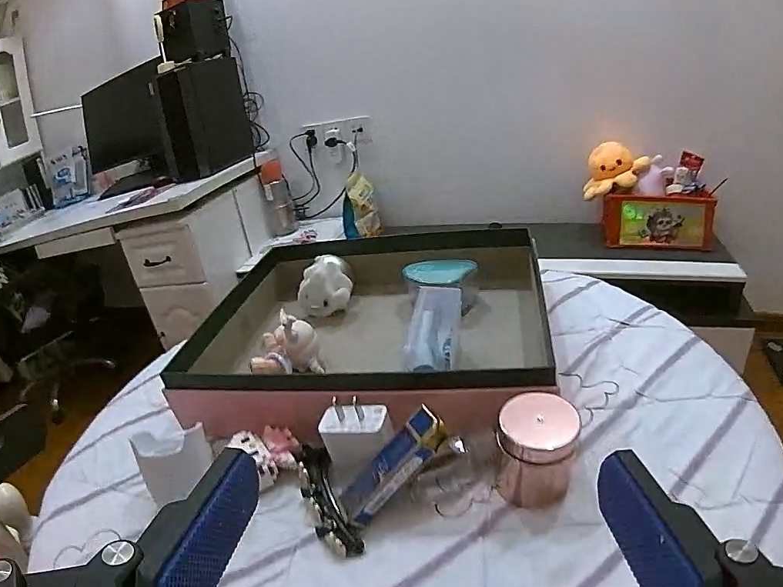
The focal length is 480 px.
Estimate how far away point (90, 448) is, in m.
0.324
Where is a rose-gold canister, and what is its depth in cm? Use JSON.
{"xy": [539, 425], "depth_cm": 24.2}
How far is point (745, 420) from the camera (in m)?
0.269
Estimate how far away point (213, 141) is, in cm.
129.4
